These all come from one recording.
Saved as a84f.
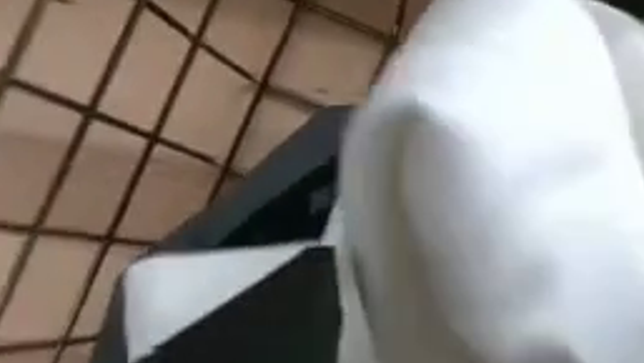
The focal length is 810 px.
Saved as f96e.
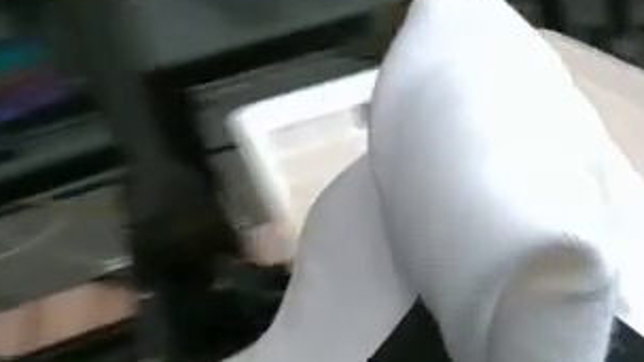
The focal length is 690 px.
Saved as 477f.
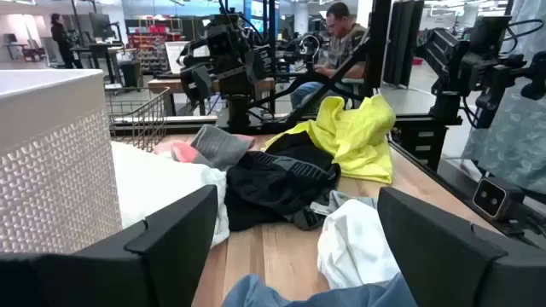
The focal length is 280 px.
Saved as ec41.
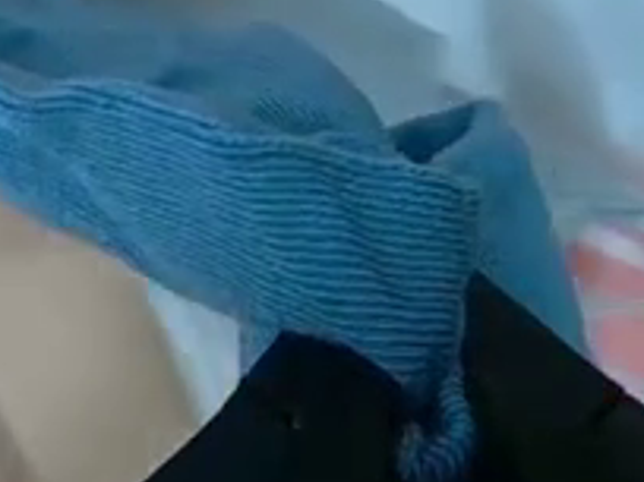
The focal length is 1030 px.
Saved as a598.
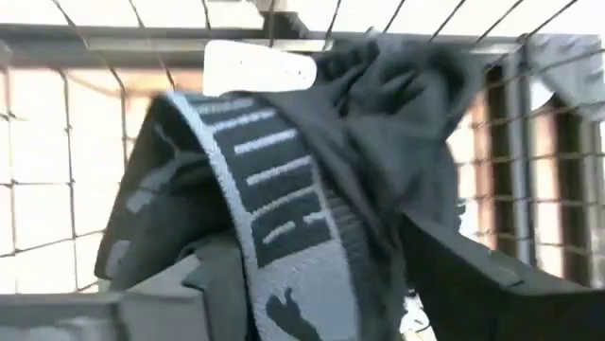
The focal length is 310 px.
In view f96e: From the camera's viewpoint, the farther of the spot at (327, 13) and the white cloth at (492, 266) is the spot at (327, 13).
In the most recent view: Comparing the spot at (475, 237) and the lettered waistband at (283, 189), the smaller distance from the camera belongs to the lettered waistband at (283, 189).
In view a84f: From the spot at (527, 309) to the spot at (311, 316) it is 3 cm.
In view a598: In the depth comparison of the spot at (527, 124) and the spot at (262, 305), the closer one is the spot at (262, 305).
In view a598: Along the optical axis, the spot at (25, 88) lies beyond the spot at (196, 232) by 7 cm.
